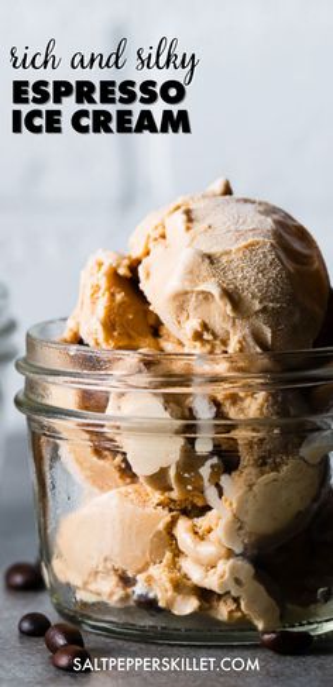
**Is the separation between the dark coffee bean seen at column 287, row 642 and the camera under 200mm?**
no

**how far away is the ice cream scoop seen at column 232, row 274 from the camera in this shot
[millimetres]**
about 477mm

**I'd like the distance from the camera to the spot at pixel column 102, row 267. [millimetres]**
about 494mm

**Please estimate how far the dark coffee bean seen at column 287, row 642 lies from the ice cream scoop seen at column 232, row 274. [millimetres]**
about 92mm

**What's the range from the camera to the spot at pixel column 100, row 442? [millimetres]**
about 485mm

